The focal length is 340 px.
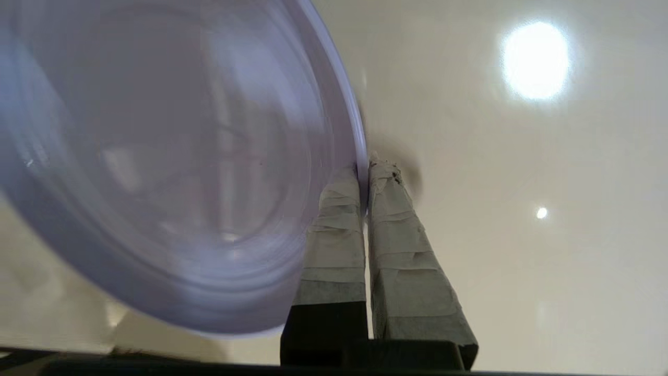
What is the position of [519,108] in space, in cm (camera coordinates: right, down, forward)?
(7.2, -3.2, 13.4)

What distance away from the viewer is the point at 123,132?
0.625 ft

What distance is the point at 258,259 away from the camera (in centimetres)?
19.6

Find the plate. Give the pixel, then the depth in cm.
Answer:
(157, 157), 19.6 cm

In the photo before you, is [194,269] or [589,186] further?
[194,269]

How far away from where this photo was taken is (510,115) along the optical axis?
13.5 cm

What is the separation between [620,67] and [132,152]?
235 mm

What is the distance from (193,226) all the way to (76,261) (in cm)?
6.6

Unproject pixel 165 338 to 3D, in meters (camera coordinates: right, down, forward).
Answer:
(-0.115, 0.100, 0.222)

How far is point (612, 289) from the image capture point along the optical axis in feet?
0.56

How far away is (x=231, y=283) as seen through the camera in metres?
0.20

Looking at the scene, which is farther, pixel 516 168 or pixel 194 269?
pixel 194 269

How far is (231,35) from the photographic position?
0.16m

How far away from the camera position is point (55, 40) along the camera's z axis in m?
0.17

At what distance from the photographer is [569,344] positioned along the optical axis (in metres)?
0.19

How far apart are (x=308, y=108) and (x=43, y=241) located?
164mm

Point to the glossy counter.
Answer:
[522, 234]

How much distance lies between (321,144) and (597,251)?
142mm

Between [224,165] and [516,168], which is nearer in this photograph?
[516,168]
